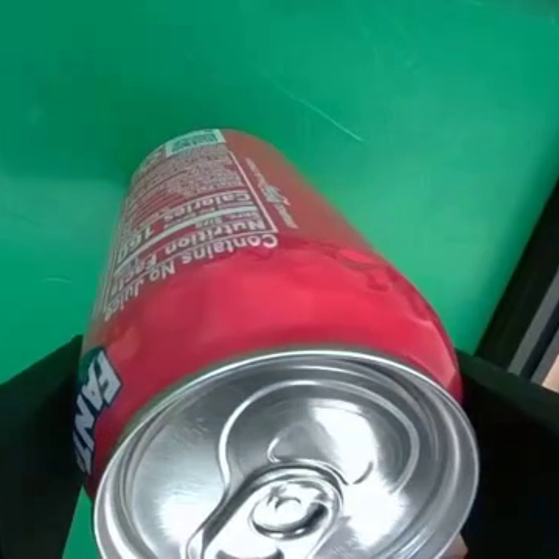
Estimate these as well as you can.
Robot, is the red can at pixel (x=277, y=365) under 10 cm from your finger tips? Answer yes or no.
yes
